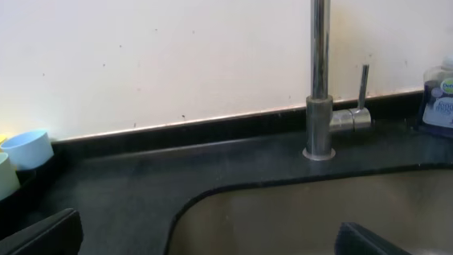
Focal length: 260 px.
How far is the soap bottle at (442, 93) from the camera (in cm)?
38.6
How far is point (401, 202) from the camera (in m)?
0.37
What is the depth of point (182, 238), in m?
0.33
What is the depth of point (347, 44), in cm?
42.8
